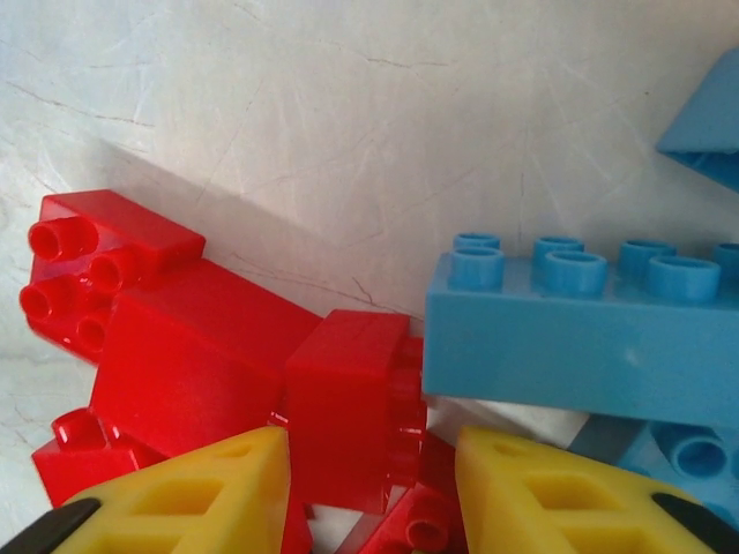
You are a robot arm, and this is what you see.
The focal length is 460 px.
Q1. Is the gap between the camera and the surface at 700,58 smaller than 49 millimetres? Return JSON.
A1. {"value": false}

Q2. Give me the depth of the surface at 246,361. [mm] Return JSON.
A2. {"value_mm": 86}

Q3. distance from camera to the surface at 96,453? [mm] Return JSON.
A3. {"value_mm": 103}

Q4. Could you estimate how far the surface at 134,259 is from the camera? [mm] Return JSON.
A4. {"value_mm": 98}

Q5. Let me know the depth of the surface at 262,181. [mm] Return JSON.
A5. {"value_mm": 109}

